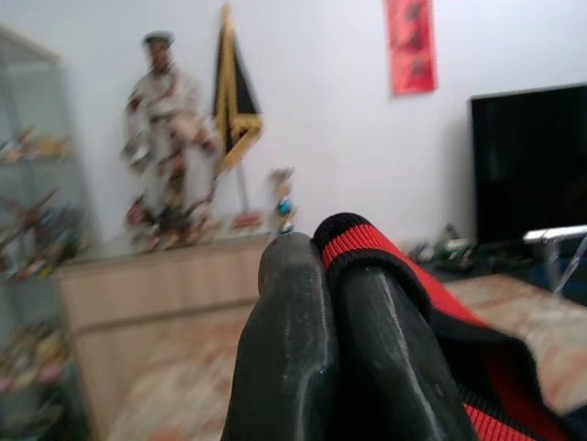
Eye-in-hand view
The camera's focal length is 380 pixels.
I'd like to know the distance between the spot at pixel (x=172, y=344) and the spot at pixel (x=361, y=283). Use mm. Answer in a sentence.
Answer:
A string stretched from the spot at pixel (x=172, y=344) to the spot at pixel (x=361, y=283) would measure 809 mm.
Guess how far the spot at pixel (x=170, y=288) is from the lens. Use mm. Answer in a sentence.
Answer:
The z-distance from the camera to the spot at pixel (x=170, y=288) is 945 mm.
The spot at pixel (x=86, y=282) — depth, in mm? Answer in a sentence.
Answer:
Along the camera's viewing axis, the spot at pixel (x=86, y=282) is 917 mm out.
